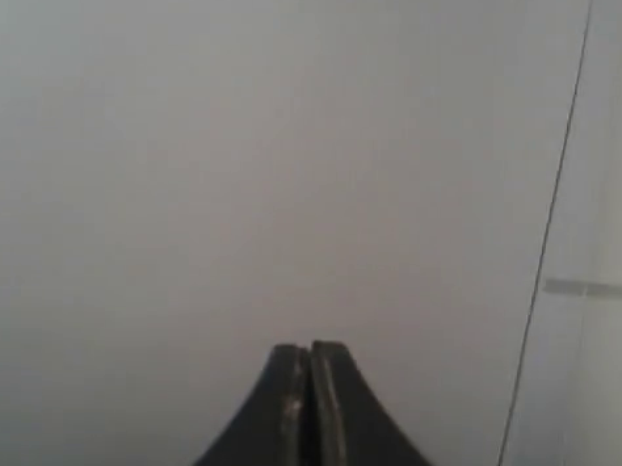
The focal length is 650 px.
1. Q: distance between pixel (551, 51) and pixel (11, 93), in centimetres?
Best guess: 68.1 cm.
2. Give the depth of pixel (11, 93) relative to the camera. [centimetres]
Estimated at 70.4 cm.
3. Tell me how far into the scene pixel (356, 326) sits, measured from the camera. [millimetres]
It's roughly 861 mm from the lens.
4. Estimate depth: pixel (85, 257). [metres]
About 0.758 m from the camera.
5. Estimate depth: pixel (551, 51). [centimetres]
It's roughly 87.7 cm from the lens.
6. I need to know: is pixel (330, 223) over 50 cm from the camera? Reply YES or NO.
YES.
